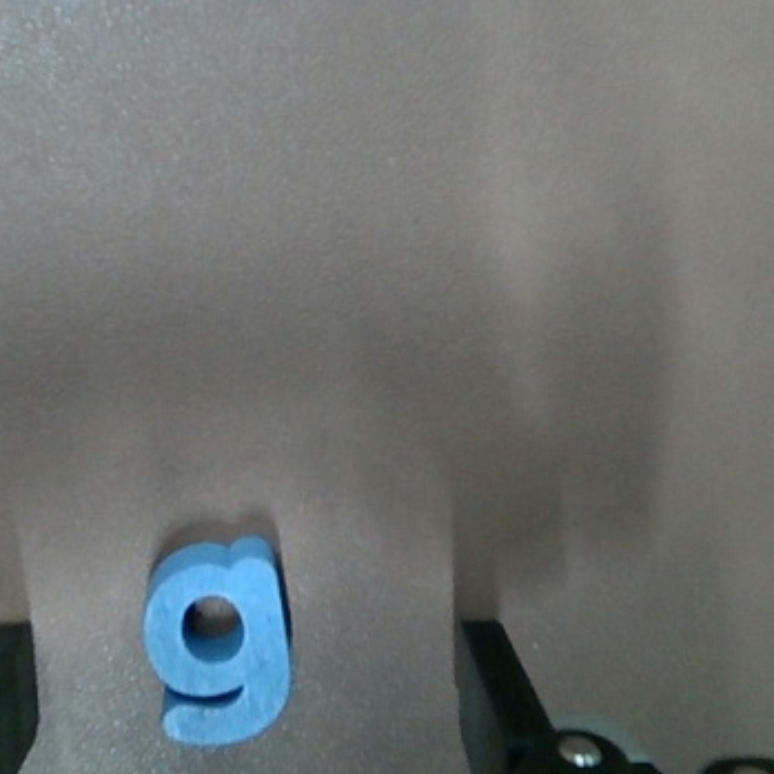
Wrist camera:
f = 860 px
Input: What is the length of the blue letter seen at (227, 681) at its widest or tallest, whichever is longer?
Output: Roughly 3.4 cm.
